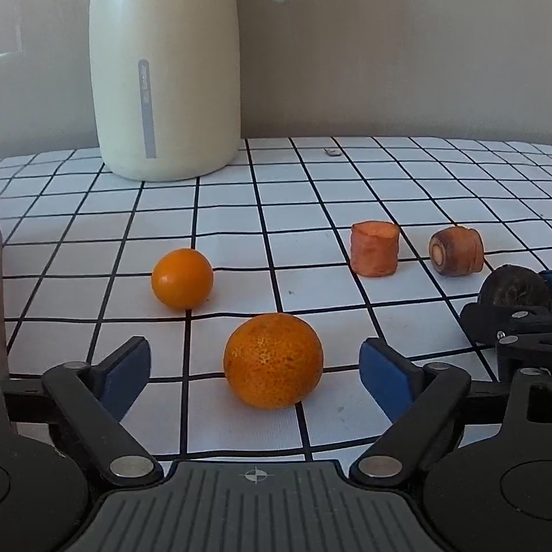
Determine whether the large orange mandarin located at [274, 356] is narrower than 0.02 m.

no

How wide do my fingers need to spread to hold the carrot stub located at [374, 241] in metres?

0.028 m

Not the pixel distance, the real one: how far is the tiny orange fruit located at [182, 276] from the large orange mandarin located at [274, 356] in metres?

0.073 m

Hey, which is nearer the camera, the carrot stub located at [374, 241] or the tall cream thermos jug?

the carrot stub

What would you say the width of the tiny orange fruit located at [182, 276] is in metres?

0.031 m

